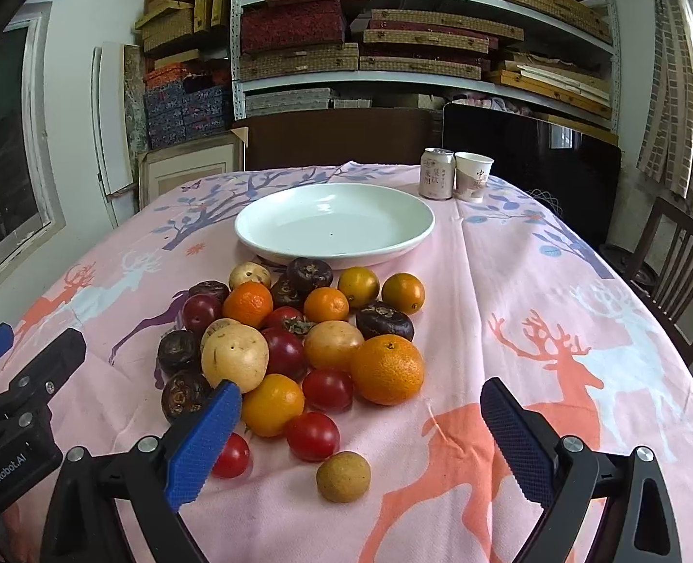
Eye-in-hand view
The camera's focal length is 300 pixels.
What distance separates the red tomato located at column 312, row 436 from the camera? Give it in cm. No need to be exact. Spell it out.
Fourteen centimetres
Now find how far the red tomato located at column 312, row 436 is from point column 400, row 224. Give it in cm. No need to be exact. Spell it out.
Thirty-two centimetres
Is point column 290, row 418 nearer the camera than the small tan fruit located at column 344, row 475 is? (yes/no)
No
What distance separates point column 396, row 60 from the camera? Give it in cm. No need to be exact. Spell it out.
One hundred centimetres
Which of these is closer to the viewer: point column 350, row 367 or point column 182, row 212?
Point column 350, row 367
